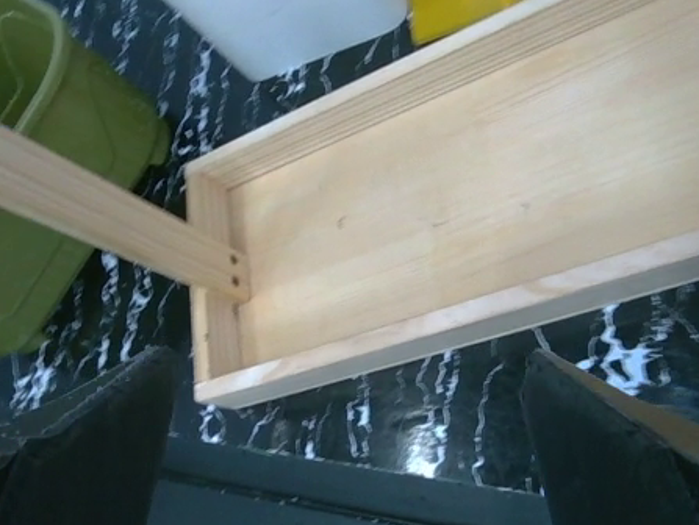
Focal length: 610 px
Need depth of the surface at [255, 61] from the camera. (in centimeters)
About 64.0 centimetres.
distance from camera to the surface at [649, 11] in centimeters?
About 47.5 centimetres.
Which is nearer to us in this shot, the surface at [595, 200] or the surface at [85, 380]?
The surface at [595, 200].
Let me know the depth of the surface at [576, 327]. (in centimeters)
About 43.4 centimetres.
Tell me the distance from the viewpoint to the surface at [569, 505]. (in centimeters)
About 11.5 centimetres.
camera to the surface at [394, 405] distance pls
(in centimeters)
About 48.0 centimetres.
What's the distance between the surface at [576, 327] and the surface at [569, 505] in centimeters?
About 34.1 centimetres.
